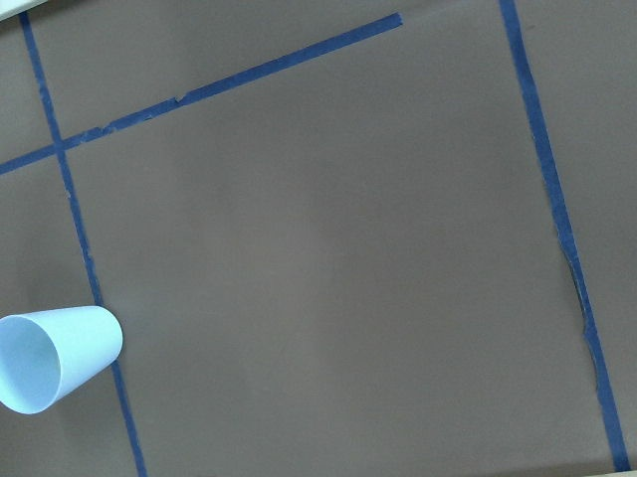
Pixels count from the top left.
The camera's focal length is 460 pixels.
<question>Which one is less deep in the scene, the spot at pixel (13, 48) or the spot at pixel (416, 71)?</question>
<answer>spot at pixel (416, 71)</answer>
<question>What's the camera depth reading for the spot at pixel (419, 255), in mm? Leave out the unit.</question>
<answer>349</answer>
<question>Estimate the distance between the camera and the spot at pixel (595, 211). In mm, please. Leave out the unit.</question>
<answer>317</answer>
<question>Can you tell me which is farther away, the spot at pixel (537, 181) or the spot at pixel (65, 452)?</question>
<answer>spot at pixel (65, 452)</answer>
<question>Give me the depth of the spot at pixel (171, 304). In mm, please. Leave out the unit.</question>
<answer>406</answer>
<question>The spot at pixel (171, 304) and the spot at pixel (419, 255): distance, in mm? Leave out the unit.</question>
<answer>219</answer>
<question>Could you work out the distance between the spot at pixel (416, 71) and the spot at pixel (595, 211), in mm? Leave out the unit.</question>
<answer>161</answer>
